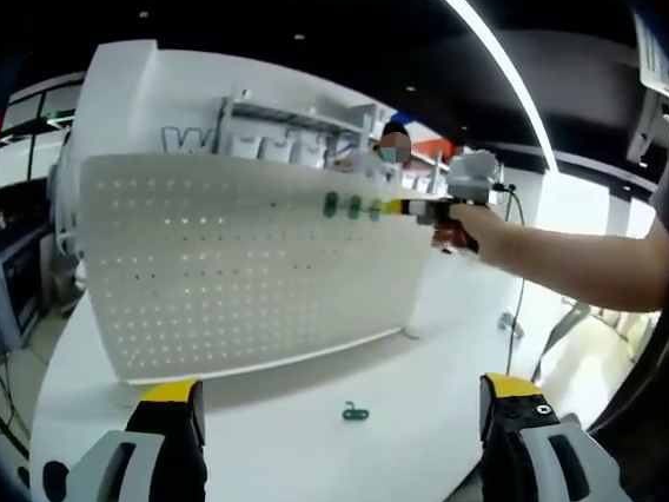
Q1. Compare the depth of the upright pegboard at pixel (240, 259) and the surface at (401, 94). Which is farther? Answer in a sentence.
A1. For the upright pegboard at pixel (240, 259) versus the surface at (401, 94), the deeper object is the surface at (401, 94).

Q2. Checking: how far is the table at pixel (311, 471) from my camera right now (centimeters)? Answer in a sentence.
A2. From the lens, the table at pixel (311, 471) is about 23.7 cm away.

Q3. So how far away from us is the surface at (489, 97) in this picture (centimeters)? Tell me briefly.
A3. The camera depth at the surface at (489, 97) is 240.1 cm.

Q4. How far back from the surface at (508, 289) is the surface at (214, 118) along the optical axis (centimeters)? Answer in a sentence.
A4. In this image, the surface at (214, 118) is behind the surface at (508, 289) by roughly 100.2 cm.

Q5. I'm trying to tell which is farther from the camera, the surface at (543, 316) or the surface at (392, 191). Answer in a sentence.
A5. Of the surface at (543, 316) and the surface at (392, 191), the more remote from the camera is the surface at (543, 316).

